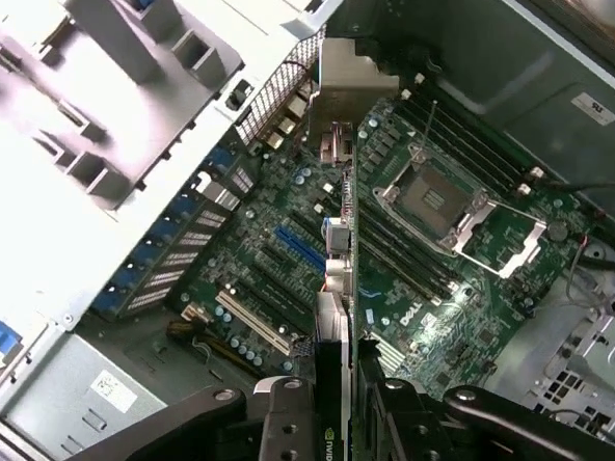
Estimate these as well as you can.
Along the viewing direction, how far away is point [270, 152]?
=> 0.394 meters
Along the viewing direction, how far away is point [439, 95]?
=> 0.400 meters
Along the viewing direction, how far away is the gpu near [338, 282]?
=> 0.157 meters
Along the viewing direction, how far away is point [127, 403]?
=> 0.244 meters
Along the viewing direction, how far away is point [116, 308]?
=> 0.282 meters
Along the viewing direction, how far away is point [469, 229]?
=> 0.383 meters
